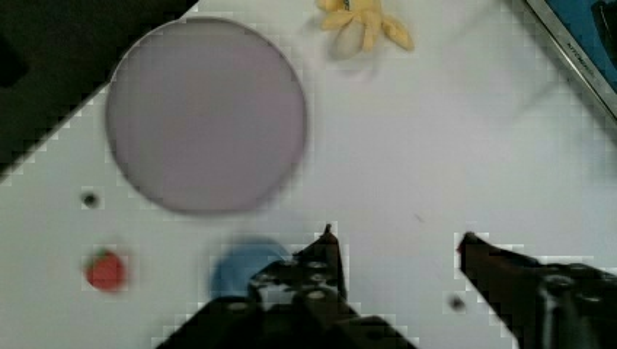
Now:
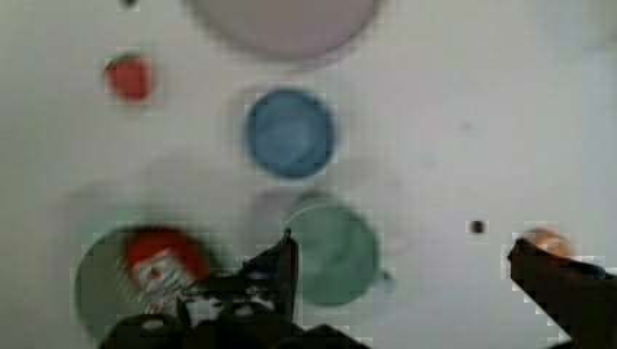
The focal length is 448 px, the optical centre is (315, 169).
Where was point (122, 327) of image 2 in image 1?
on the gripper
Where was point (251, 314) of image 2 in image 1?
on the gripper
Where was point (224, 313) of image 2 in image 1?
on the gripper
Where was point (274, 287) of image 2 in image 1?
on the gripper
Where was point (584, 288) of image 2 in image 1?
on the gripper
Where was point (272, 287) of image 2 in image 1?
on the gripper
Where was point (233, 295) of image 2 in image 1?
on the gripper
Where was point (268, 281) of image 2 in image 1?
on the gripper
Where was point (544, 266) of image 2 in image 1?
on the gripper
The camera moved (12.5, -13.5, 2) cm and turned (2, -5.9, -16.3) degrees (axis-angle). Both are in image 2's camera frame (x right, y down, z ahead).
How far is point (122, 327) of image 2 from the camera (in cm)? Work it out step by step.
In image 1: it moves with the camera, so can't triangulate
Depth ≈ 9.5 cm
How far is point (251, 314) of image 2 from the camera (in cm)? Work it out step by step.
In image 1: it moves with the camera, so can't triangulate
Depth ≈ 9.9 cm
